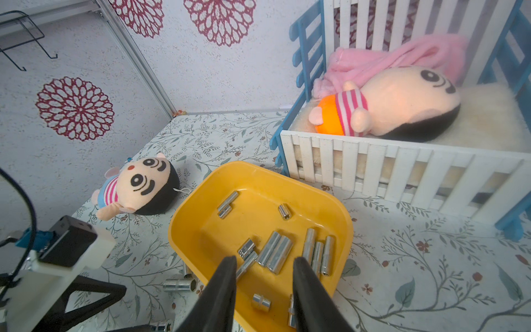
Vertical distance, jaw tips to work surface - 180 millimetres.
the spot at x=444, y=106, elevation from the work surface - 120 millimetres.
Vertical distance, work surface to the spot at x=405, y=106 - 123 millimetres.
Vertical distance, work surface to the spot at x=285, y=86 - 44 millimetres.
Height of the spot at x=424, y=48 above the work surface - 141 millimetres.
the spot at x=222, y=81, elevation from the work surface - 81 millimetres.
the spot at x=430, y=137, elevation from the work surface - 81 millimetres.
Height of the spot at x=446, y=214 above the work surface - 0 millimetres.
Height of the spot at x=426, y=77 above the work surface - 142 millimetres.
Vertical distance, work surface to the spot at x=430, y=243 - 0 millimetres.
